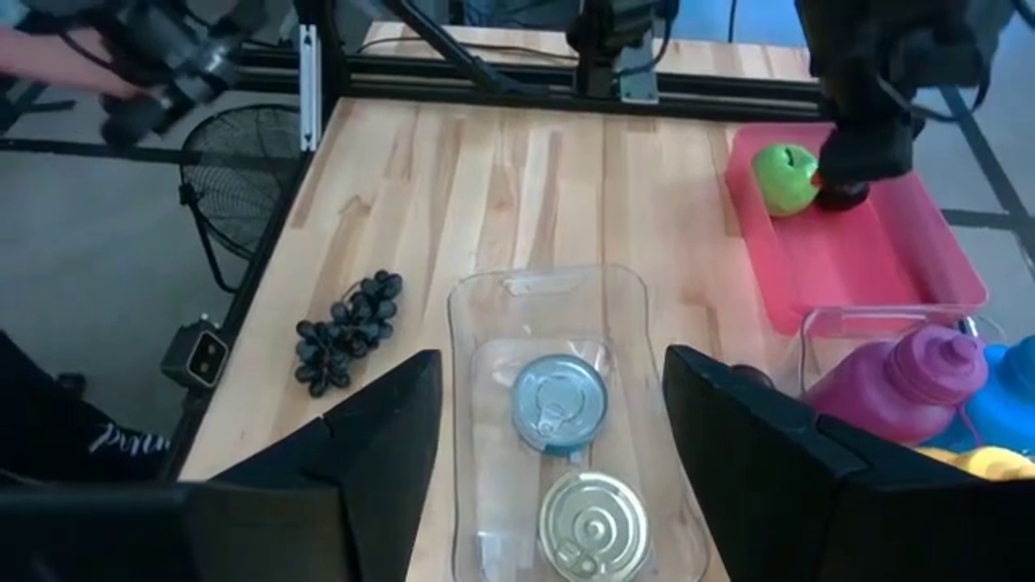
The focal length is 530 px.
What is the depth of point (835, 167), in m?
0.419
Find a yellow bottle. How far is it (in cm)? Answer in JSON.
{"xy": [993, 463], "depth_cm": 29.2}
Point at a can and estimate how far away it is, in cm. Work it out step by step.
Location: (594, 527)
Edge pixels: (539, 526), (647, 526)
Apparent span = 647 - 539 = 108 px
Physical span ≈ 8.3 cm
Depth = focal length × physical span / apparent span = 530 × 8.3 / 108 = 40.7 cm
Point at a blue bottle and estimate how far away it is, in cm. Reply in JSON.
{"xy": [1000, 406], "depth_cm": 35.5}
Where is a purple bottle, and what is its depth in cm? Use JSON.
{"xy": [899, 385], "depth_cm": 34.6}
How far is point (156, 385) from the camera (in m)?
1.397
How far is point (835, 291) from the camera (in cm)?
56.9
